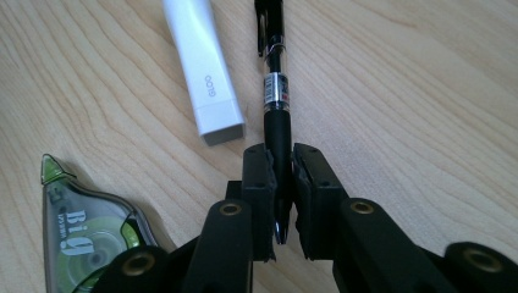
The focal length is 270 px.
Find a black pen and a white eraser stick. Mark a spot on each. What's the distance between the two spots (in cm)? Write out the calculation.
Black pen: at (273, 92), depth: about 10.7 cm
White eraser stick: at (203, 73), depth: about 11.5 cm
Difference across the image: about 3.1 cm
Depth difference = 11.5 - 10.7 = 0.8 cm
Straight-line distance = sqrt(difference across the image^2 + depth difference^2) = sqrt(3.1^2 + 0.8^2) = 3.2 cm
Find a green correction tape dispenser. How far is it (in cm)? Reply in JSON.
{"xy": [86, 232], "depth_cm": 10.1}
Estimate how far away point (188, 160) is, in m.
0.125
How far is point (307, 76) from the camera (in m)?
0.139
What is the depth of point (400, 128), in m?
0.131
